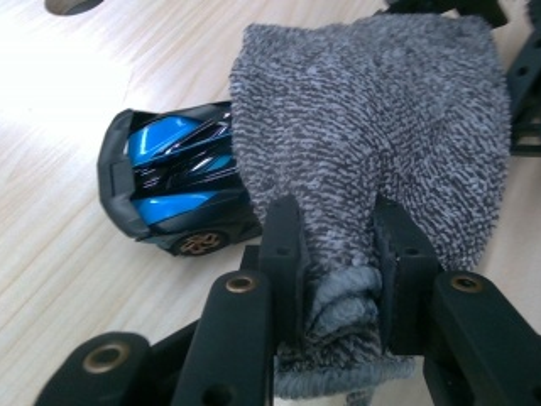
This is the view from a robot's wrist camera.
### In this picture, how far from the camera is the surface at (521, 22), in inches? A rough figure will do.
Somewhere near 8 inches.

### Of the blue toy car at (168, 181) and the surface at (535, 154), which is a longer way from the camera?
The blue toy car at (168, 181) is more distant.

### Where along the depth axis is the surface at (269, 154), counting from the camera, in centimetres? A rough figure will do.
Roughly 12 centimetres from the viewpoint.

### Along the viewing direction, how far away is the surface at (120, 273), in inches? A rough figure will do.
It's 7 inches away.

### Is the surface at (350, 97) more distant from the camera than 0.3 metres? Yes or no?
No.

